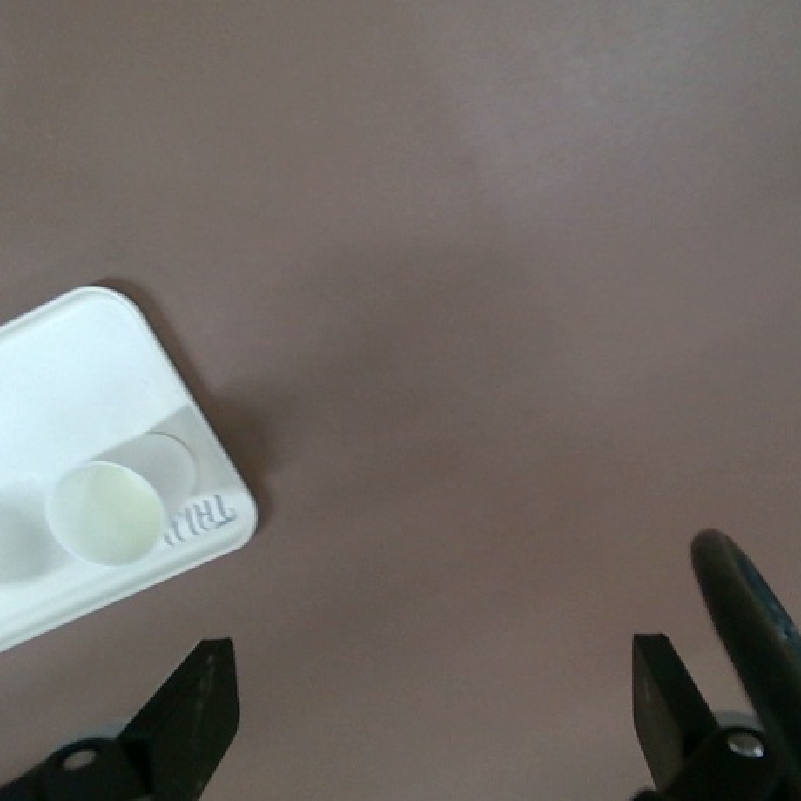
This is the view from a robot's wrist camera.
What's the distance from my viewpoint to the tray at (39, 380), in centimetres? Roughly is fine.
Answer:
49 cm
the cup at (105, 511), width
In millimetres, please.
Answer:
69 mm
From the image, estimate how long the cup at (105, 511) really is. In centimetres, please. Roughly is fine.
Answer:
10 cm
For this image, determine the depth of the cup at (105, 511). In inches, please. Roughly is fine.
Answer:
17 in
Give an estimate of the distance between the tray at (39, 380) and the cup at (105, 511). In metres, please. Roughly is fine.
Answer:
0.12 m
